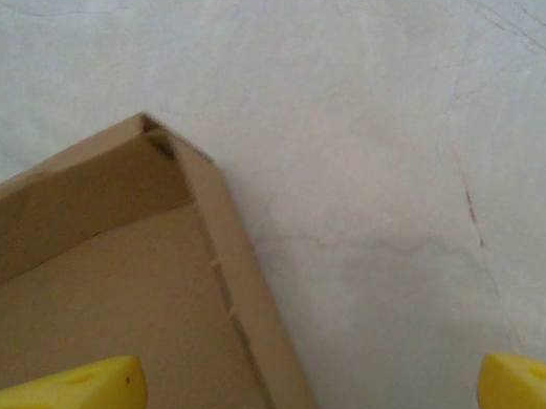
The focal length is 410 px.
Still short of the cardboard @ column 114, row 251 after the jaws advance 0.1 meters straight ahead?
No
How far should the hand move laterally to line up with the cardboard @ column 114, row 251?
2.7 inches left
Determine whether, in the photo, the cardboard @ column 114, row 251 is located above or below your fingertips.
Above
